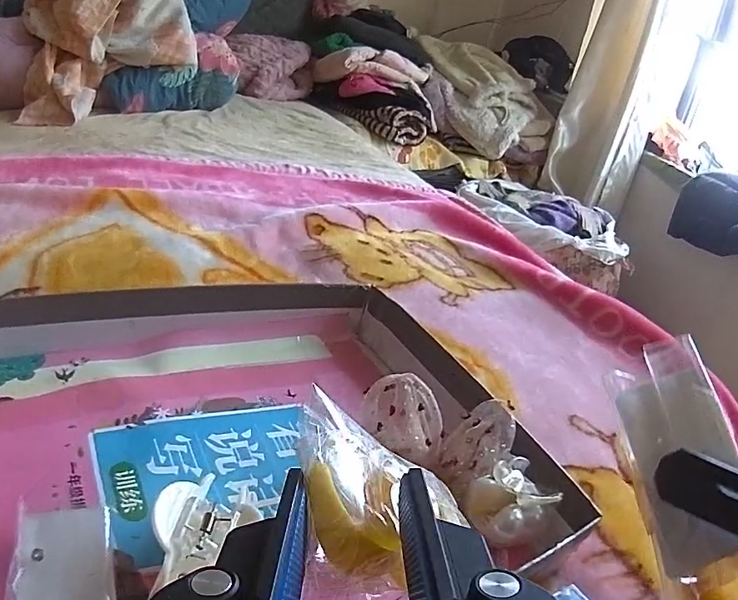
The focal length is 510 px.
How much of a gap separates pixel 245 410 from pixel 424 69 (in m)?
1.67

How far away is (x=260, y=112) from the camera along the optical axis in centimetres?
124.8

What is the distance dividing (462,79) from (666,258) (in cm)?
93.8

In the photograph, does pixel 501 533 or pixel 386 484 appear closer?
pixel 386 484

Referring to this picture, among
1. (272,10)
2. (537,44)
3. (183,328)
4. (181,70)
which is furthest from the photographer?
(537,44)

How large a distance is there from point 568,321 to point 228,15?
117.2 centimetres

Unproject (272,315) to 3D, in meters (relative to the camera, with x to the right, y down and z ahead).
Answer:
(-0.063, 0.009, 0.335)

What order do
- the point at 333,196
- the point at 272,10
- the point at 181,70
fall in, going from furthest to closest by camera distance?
the point at 272,10 > the point at 181,70 > the point at 333,196

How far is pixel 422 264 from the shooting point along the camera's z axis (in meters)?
0.54

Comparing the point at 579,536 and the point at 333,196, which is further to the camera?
the point at 333,196

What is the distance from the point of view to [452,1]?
7.340 ft

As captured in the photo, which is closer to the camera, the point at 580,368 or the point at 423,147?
the point at 580,368

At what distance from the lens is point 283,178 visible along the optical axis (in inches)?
27.65

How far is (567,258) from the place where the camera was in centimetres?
132.8

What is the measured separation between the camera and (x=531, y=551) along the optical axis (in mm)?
217

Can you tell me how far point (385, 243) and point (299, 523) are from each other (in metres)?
0.48

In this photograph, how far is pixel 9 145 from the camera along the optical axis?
0.64 m

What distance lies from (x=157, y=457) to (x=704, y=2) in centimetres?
272.1

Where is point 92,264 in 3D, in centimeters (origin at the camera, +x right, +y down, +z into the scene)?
(-21.7, -3.4, 36.5)

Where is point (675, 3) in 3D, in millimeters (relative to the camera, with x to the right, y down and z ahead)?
(1119, -1128, 1410)

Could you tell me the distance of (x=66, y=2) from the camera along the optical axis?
82.0cm

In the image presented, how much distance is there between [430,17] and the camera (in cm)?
224.2

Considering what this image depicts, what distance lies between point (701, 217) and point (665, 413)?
1667 millimetres
